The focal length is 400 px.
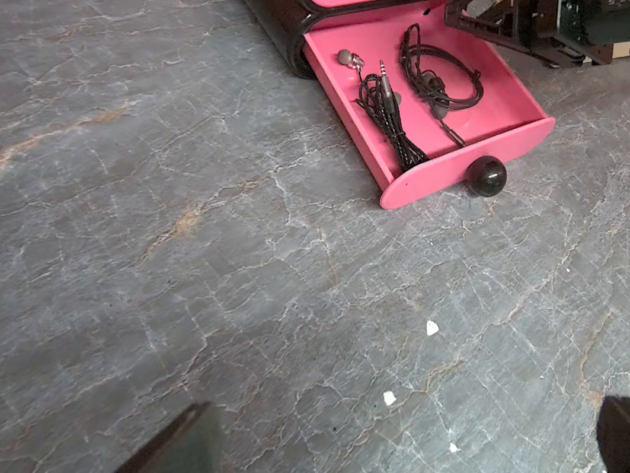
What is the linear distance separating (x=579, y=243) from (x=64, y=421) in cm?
34.4

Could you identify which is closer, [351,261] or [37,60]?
[351,261]

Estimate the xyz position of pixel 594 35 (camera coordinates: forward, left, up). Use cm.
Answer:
(19.7, -16.4, 11.2)

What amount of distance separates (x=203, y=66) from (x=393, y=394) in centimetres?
27.9

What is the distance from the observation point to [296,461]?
223mm

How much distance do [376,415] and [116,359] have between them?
5.45 inches

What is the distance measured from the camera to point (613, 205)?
0.316m

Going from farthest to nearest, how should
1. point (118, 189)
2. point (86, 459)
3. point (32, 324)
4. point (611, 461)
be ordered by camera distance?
point (118, 189), point (32, 324), point (86, 459), point (611, 461)

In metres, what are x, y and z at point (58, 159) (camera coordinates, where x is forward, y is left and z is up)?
(0.297, 0.157, 0.049)

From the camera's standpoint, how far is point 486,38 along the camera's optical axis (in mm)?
245

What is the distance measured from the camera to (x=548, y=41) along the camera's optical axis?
0.682ft

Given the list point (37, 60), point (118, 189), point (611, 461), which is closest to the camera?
point (611, 461)

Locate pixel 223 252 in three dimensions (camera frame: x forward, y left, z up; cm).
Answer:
(27.4, 5.3, -0.8)

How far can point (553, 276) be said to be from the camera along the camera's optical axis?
10.98 inches

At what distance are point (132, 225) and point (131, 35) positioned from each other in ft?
0.560

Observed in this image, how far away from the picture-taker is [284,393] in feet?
0.777

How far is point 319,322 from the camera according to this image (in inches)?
10.06

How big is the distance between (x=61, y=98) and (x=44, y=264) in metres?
0.121

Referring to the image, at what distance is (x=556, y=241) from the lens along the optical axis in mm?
294

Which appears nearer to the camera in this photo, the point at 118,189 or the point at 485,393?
the point at 485,393

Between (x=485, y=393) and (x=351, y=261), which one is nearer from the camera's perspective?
(x=485, y=393)

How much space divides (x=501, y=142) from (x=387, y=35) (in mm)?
164

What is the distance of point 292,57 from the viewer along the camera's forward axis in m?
0.323
